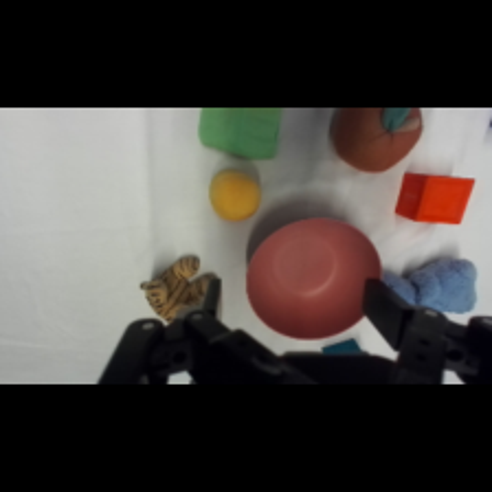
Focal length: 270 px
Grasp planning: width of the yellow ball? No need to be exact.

around 58 mm

